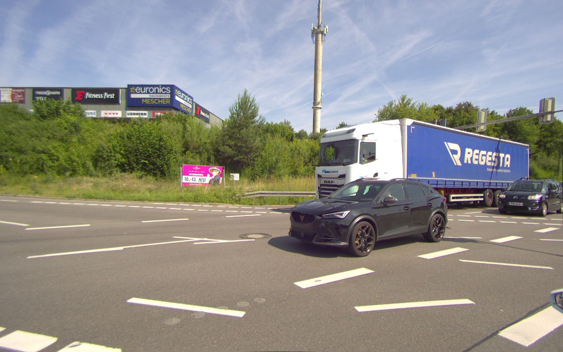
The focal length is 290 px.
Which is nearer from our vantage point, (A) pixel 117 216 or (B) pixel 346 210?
(B) pixel 346 210

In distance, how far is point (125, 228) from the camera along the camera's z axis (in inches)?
318

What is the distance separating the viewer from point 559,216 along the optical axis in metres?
11.6

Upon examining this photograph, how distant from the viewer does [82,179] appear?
63.1 feet

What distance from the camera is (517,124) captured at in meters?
58.3

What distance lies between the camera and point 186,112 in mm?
31393

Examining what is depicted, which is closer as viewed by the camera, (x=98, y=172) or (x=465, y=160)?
(x=465, y=160)

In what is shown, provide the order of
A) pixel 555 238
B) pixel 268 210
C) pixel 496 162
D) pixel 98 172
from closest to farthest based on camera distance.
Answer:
pixel 555 238 → pixel 268 210 → pixel 496 162 → pixel 98 172

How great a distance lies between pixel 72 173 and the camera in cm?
2070

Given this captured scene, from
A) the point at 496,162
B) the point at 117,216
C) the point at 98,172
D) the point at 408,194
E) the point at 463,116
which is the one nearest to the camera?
the point at 408,194

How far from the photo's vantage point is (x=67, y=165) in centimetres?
2066

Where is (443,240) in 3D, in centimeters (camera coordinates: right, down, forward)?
(385, 145, 694)

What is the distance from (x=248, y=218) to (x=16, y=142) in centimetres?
2060

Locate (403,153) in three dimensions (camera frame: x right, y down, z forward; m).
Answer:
(5.17, -1.03, 12.51)

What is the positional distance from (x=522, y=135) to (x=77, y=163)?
72019 millimetres

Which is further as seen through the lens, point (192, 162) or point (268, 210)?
point (192, 162)

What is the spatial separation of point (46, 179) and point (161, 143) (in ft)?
25.2

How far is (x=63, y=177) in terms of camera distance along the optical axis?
20.1 metres

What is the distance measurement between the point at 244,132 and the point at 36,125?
1609 cm

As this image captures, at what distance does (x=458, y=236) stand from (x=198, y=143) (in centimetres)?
2476

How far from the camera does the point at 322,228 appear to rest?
6305mm

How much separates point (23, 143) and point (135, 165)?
7255 mm

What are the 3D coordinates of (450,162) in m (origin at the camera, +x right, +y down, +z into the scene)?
(8.43, -0.79, 14.62)
